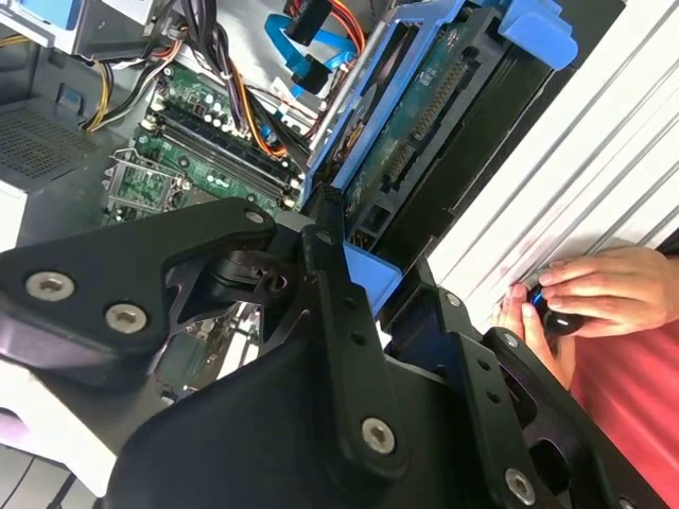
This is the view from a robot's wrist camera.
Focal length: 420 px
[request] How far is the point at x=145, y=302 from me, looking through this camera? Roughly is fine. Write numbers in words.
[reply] Seven centimetres
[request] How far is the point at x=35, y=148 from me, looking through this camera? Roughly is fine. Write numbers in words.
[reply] Thirty-three centimetres
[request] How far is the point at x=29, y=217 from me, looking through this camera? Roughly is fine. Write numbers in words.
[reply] Thirty-one centimetres
